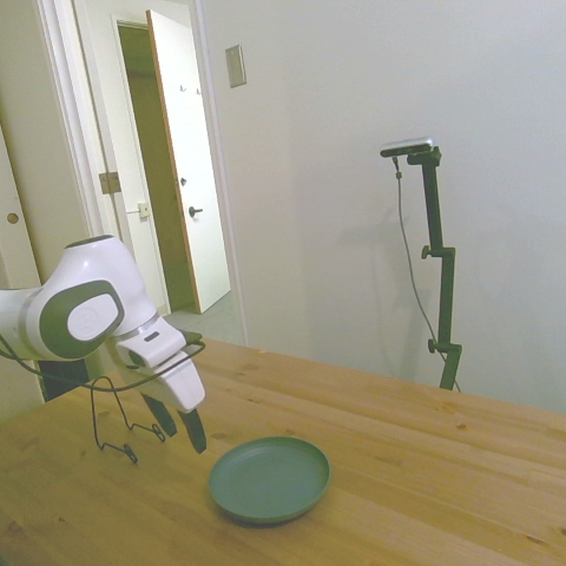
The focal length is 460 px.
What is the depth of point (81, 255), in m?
0.589
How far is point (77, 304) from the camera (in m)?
0.543
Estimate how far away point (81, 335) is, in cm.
54.8
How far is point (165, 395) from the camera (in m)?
0.654
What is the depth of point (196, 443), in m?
0.692
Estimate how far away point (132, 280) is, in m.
0.626
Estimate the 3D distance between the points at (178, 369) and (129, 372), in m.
0.151
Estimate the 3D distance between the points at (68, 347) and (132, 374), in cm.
19.2
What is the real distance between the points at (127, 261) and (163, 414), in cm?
27.7
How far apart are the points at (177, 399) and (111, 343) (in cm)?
12.0
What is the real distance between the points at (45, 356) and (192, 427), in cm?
23.4
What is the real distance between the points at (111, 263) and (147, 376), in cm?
17.9
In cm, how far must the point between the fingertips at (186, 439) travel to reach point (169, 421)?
4.5
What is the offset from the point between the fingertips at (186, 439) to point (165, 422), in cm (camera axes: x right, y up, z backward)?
-3.8, 2.1, -1.9
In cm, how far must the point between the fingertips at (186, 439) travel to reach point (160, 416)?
5.6
